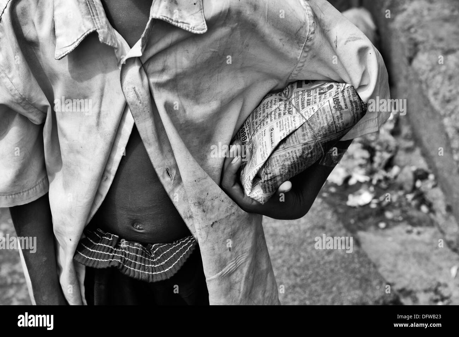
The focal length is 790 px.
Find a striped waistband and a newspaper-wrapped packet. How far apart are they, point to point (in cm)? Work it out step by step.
Striped waistband: at (134, 255), depth ≈ 117.2 cm
Newspaper-wrapped packet: at (294, 132), depth ≈ 108.6 cm
Difference across the image ≈ 29.4 cm
Depth difference = 117.2 - 108.6 = 8.6 cm
Total distance = sqrt(difference across the image^2 + depth difference^2) = sqrt(29.4^2 + 8.6^2) = 30.6 cm
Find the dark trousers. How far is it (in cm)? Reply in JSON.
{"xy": [146, 291], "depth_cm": 124.9}
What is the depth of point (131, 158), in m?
1.133
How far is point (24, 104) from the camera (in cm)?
108.8
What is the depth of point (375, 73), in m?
1.110
